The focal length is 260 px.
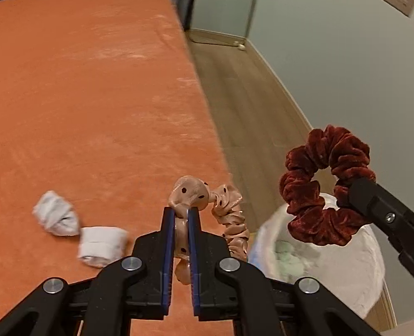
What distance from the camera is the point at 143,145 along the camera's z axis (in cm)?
47.3

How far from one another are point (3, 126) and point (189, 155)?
41.3 cm

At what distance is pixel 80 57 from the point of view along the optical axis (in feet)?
2.03

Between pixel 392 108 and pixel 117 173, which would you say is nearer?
pixel 117 173

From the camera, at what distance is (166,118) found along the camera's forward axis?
1.748ft

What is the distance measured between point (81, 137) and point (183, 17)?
173.6cm

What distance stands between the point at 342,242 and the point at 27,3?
60.20 inches

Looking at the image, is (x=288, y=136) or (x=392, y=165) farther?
(x=288, y=136)

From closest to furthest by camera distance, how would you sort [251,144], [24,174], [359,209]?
[359,209] < [24,174] < [251,144]

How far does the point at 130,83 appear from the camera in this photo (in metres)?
0.58

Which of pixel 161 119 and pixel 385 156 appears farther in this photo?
pixel 385 156

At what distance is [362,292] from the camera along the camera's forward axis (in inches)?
14.77

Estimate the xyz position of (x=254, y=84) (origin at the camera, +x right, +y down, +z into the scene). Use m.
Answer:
(0.327, -0.550, 1.635)

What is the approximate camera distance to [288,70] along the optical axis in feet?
4.94

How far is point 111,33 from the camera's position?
74.1cm

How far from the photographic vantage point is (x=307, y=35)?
50.49 inches

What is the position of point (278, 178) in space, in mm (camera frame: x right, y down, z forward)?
(338, 52, 1176)

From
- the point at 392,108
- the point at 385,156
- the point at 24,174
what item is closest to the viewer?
the point at 24,174

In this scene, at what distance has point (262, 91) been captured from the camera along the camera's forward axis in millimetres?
1614

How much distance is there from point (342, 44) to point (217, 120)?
78.1 centimetres

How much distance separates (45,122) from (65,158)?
0.390ft

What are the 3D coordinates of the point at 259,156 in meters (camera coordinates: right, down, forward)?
(0.253, -0.055, 1.236)

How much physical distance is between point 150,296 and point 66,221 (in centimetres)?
30.6
